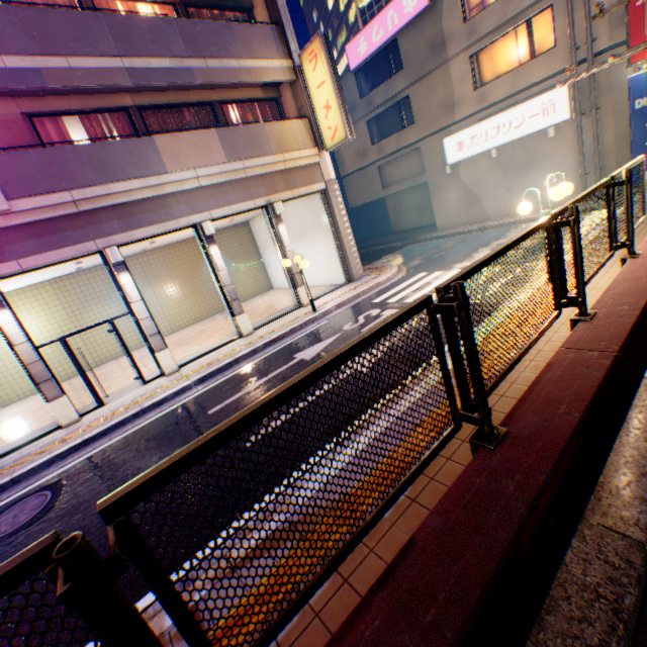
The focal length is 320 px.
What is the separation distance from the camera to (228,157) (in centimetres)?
1107

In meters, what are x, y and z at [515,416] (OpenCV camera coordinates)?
(1.60, 0.77, 2.71)

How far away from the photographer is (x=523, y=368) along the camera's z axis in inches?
195

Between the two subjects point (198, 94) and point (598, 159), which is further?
point (598, 159)

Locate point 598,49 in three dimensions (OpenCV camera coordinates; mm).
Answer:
(11237, -11195, 13195)

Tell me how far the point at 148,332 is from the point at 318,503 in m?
8.49

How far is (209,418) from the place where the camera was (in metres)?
7.23

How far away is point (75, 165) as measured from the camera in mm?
8641

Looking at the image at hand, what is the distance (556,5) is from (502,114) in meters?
3.99

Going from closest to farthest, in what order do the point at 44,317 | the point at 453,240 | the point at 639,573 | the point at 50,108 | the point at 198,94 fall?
1. the point at 639,573
2. the point at 50,108
3. the point at 198,94
4. the point at 44,317
5. the point at 453,240

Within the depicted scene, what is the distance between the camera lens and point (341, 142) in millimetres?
12109

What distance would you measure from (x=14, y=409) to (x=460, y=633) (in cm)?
1733

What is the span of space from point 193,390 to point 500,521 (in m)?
8.59

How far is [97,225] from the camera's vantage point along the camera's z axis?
9156 millimetres

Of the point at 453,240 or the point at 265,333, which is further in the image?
the point at 453,240

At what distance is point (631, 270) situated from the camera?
15.0ft

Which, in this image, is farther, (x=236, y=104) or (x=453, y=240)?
(x=453, y=240)

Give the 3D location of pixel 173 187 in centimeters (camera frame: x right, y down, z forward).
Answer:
(-472, -427, 1016)

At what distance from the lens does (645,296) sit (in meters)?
3.80

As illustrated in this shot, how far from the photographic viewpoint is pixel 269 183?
1224 centimetres

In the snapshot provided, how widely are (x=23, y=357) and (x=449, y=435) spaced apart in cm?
1053

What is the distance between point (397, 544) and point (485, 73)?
21.8 metres

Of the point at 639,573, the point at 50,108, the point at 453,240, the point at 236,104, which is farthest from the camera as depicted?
the point at 453,240
